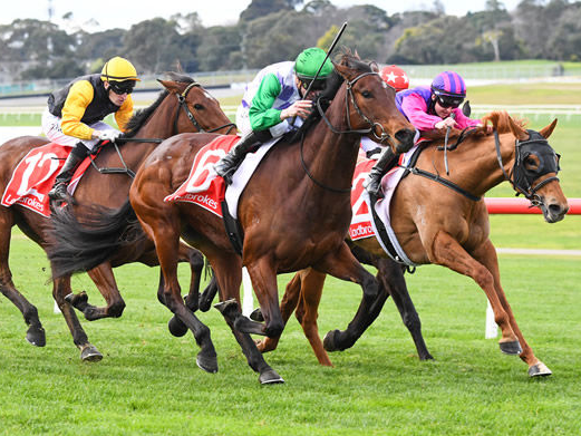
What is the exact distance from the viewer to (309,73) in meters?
10.4

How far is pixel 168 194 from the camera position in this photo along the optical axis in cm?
1160

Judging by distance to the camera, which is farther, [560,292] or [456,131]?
[560,292]

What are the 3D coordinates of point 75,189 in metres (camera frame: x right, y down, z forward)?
(-1.45, -0.19, 12.99)

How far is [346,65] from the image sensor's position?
386 inches

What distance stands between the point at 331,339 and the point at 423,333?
269cm

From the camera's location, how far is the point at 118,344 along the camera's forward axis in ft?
44.3

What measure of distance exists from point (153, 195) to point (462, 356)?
2.58m

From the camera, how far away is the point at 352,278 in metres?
10.5

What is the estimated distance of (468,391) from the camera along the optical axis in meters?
10.2

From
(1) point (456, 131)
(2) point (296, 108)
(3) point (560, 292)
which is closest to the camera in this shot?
(2) point (296, 108)

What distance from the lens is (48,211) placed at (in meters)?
13.2

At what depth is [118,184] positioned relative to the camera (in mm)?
12765

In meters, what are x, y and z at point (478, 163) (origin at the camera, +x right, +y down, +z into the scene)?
(1.12, -0.32, 11.47)

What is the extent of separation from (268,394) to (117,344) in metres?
3.69

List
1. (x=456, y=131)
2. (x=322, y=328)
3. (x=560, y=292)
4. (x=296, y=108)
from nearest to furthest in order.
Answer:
(x=296, y=108) < (x=456, y=131) < (x=322, y=328) < (x=560, y=292)

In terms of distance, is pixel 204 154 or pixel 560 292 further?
pixel 560 292

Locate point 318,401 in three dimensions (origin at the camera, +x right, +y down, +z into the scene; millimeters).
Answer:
(139, 914, 9609)

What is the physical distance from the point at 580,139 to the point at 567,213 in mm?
54484

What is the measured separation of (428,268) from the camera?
2641 centimetres

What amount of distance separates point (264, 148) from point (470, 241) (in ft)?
5.33

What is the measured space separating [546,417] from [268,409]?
1.33m

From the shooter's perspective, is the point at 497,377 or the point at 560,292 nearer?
the point at 497,377
